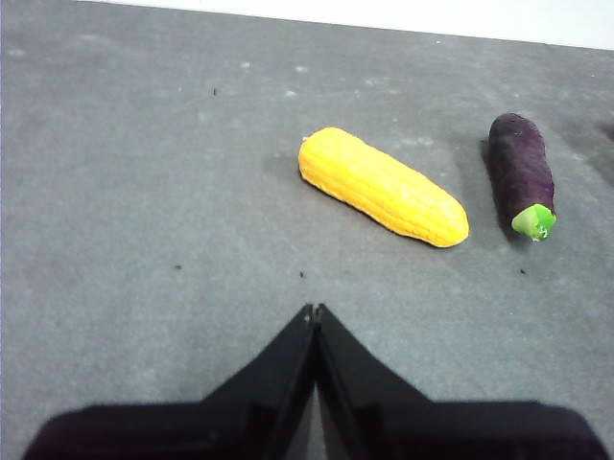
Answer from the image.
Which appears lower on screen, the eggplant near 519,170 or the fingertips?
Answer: The fingertips
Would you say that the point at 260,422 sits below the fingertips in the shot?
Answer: Yes
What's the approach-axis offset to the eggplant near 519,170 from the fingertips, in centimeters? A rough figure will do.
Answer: 21
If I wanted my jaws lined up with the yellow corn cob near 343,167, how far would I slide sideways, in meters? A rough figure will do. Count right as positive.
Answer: 0.02
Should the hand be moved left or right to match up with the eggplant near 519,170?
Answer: right
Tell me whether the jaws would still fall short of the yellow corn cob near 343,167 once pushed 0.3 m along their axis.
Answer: No
